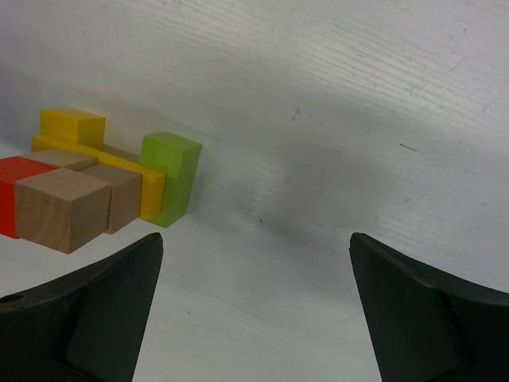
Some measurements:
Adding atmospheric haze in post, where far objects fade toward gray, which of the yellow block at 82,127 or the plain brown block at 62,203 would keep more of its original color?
the plain brown block

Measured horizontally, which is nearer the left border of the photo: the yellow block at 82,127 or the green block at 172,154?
the yellow block

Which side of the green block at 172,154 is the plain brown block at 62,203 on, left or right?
left

